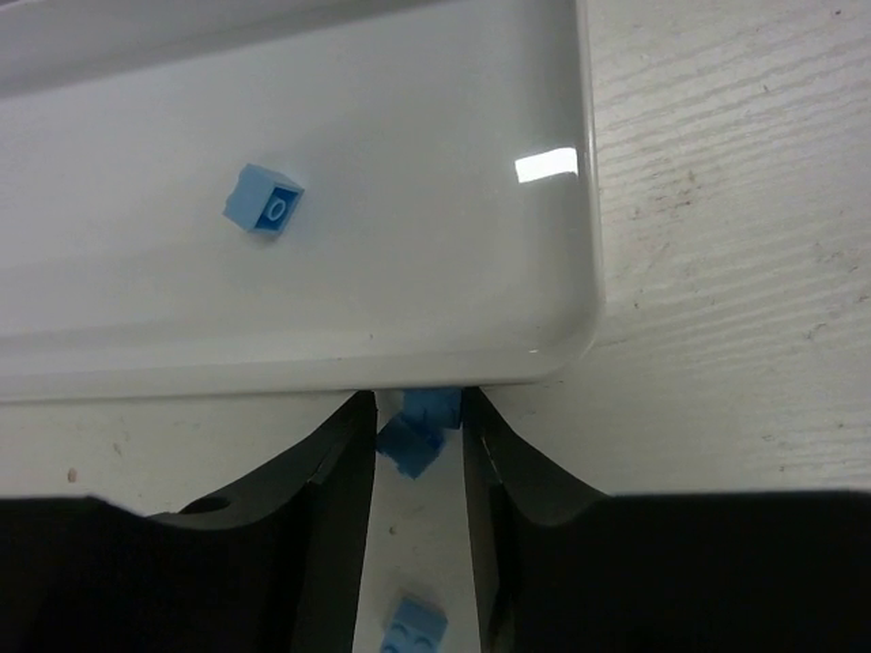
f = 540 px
The camera's distance to the small light blue brick at [264, 197] comes out to 142 mm.
Going straight from the white tray at [422, 268] to the small light blue brick at [264, 197] covers 46 mm.
The real width of the small light blue brick at [264, 197] is roughly 17 mm.
